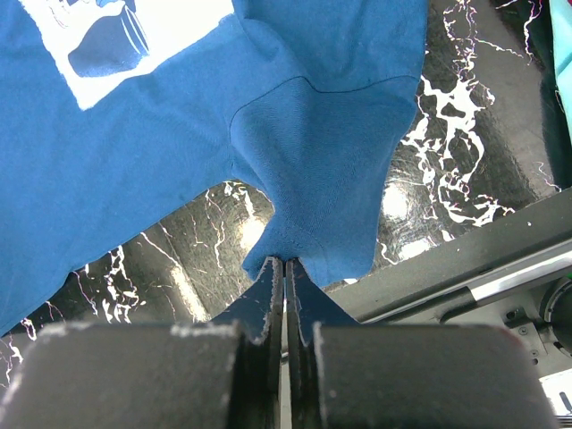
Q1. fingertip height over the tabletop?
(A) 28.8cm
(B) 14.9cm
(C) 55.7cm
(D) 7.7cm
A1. (B)

